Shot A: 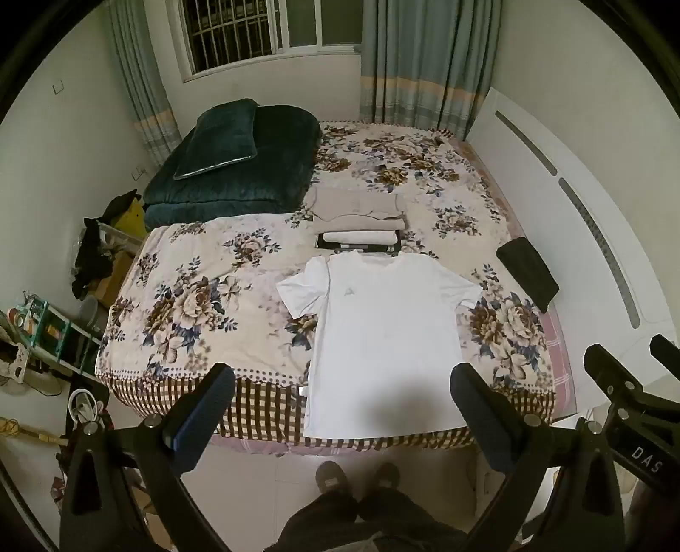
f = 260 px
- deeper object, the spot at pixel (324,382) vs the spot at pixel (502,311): spot at pixel (502,311)
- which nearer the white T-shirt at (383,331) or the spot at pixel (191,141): white T-shirt at (383,331)
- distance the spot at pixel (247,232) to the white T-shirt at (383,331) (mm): 631
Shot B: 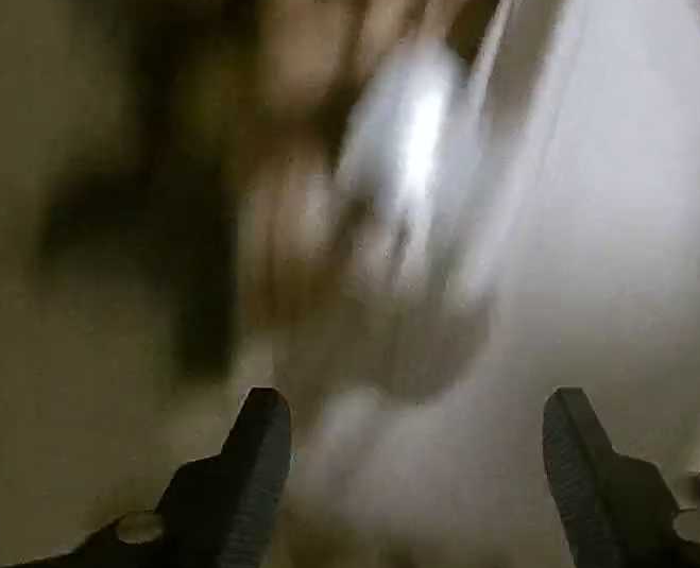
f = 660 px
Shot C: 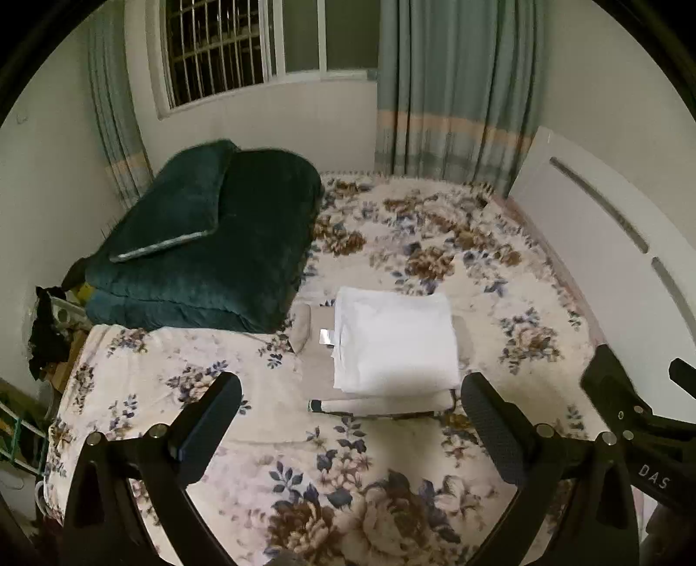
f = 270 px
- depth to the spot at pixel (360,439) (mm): 463
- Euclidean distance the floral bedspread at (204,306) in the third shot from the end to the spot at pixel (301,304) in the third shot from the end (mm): 336
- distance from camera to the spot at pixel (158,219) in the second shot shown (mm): 129
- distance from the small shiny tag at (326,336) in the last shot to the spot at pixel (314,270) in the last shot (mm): 337
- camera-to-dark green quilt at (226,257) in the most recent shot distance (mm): 600
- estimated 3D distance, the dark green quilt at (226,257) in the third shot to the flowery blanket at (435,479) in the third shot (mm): 677
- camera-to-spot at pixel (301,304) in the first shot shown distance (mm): 790
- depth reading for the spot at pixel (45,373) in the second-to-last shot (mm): 121
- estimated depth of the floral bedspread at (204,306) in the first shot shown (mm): 775
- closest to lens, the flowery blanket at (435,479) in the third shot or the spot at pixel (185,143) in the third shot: flowery blanket at (435,479) in the third shot
